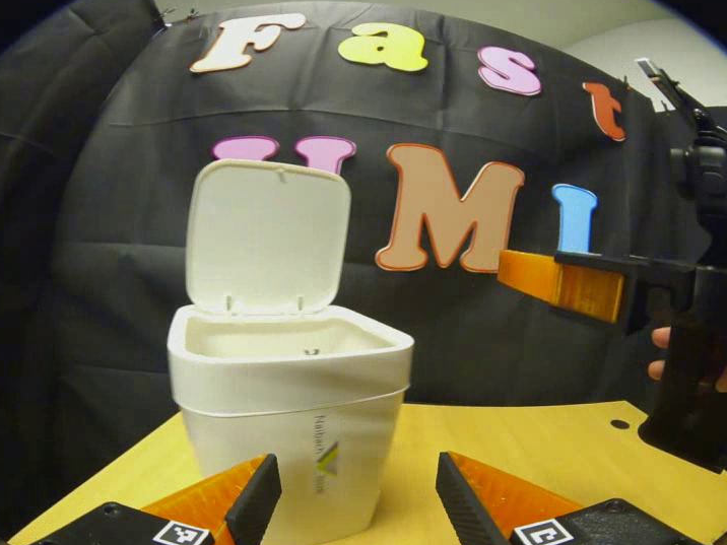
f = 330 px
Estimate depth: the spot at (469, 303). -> 0.674 meters.
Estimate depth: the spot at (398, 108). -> 0.636 meters.
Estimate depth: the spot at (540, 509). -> 0.067 meters.
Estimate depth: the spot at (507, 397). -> 0.699 meters.
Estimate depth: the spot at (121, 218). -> 0.596 meters.
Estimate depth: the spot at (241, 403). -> 0.174 meters.
